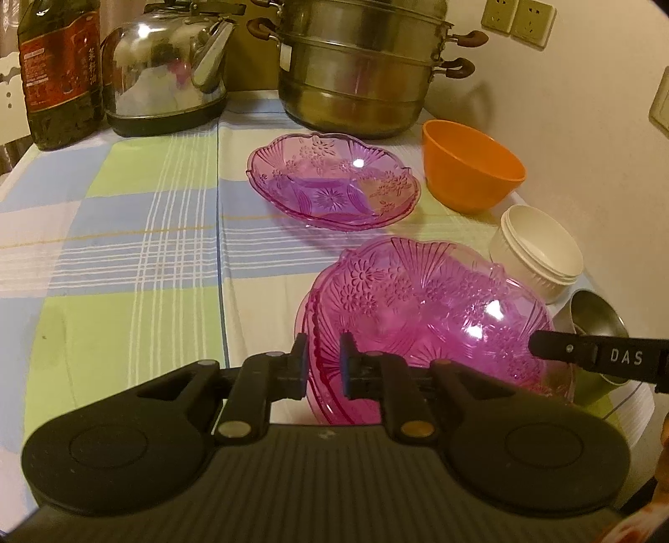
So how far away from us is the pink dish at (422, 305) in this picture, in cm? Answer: 23.1 centimetres.
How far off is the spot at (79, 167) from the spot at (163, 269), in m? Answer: 0.269 metres.
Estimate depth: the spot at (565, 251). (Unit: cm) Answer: 29.2 centimetres.
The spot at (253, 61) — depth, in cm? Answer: 51.8 centimetres.
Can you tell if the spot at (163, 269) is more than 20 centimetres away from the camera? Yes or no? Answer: Yes.
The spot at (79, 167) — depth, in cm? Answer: 32.7 centimetres.
